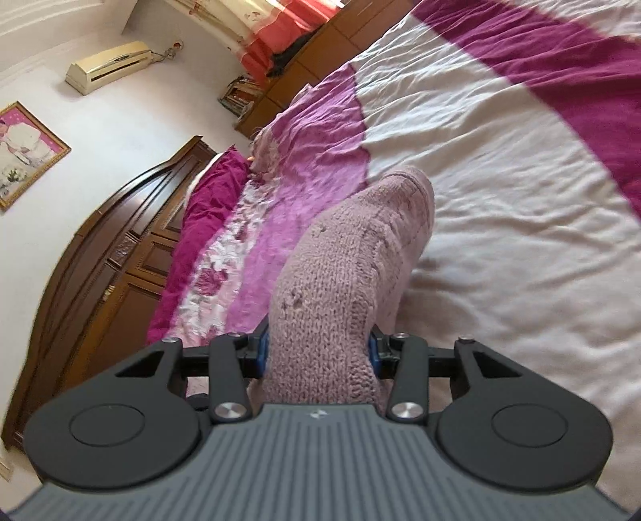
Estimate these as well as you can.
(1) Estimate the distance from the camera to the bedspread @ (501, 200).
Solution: approx. 0.8ft
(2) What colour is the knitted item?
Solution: pale pink
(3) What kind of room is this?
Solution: a bedroom
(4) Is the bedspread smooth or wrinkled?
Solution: wrinkled
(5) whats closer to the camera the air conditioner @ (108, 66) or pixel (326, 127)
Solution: pixel (326, 127)
